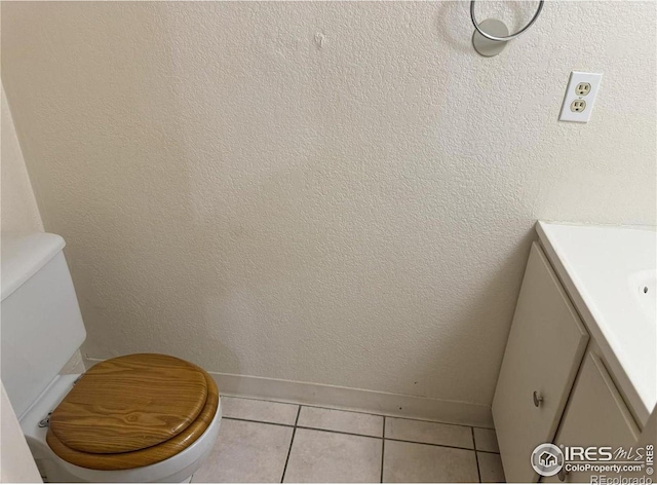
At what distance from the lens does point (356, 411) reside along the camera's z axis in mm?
1729

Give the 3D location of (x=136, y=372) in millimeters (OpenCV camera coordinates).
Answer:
(-517, 348, 1331)

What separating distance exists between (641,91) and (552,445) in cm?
83

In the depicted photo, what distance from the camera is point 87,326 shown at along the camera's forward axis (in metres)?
1.72

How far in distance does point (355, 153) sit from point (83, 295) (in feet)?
3.40

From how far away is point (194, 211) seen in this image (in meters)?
1.45

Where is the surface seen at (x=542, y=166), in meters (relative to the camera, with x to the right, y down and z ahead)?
(0.55, -0.19, 1.27)

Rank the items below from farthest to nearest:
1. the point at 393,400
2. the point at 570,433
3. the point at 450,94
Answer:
the point at 393,400 > the point at 450,94 > the point at 570,433

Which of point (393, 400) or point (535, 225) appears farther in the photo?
point (393, 400)

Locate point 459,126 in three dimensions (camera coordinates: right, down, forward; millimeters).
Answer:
(328, -289, 1243)

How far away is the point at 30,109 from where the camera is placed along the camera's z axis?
53.9 inches

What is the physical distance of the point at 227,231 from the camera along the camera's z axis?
1.47 meters

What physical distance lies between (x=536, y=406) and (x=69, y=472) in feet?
3.68

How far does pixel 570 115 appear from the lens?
1193mm

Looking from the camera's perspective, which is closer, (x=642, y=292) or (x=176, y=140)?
(x=642, y=292)

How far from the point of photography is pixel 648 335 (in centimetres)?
90

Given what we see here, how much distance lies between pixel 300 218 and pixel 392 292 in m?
0.36

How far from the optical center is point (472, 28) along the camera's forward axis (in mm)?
1134

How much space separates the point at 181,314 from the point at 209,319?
10cm

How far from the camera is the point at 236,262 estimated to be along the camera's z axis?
1.51 meters

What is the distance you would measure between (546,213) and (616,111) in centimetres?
29

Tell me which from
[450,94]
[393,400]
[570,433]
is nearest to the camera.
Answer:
[570,433]
